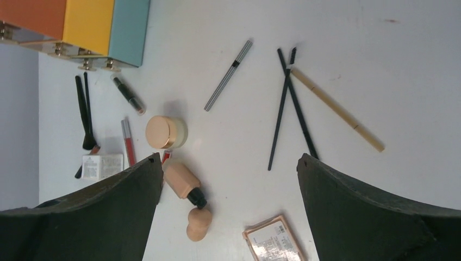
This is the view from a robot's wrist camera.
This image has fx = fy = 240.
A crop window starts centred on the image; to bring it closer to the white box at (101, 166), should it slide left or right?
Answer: Left.
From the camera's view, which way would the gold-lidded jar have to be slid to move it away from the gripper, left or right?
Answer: Left.
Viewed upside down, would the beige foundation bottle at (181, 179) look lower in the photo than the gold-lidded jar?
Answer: No.
